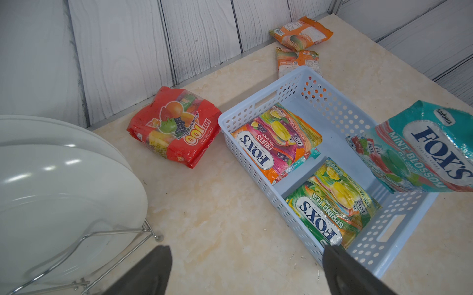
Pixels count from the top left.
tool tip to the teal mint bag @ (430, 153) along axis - 119 mm
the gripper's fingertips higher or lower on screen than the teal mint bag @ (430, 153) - lower
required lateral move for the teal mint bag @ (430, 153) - right
